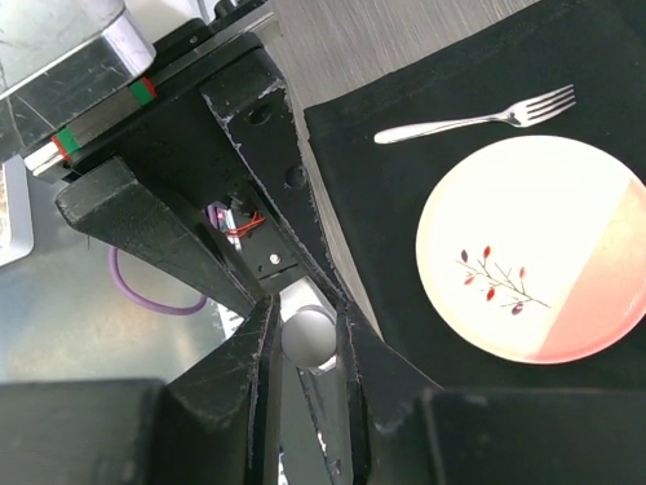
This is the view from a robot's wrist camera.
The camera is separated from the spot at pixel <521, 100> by 0.493 metres.
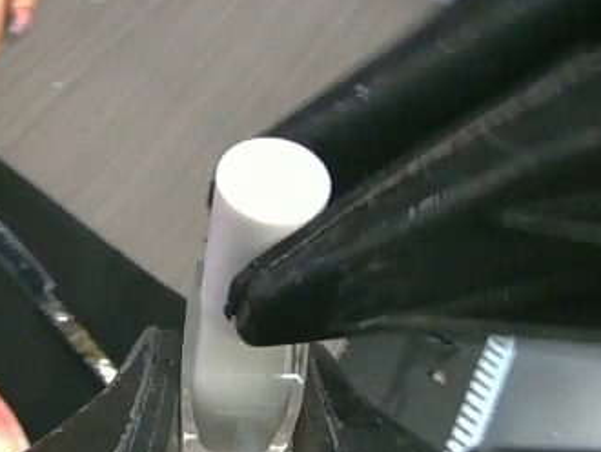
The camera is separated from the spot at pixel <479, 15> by 0.101 metres.
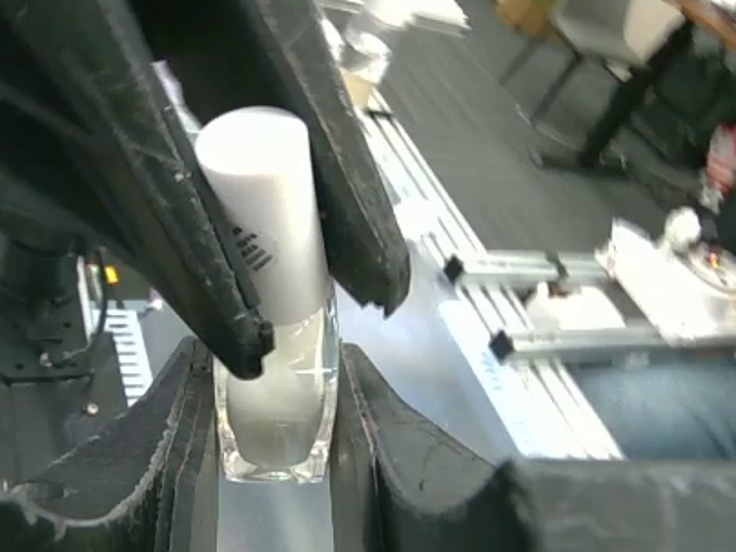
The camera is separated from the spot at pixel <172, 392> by 0.107 metres.
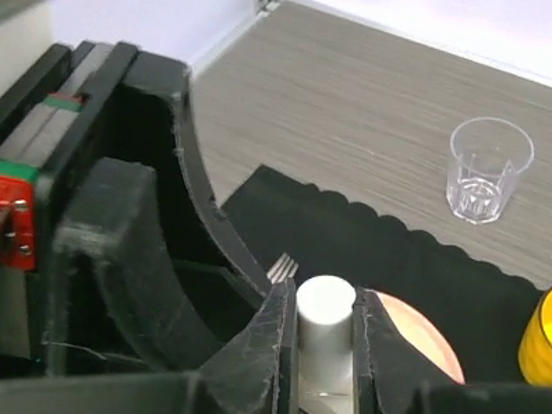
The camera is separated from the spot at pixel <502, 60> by 0.743 metres.
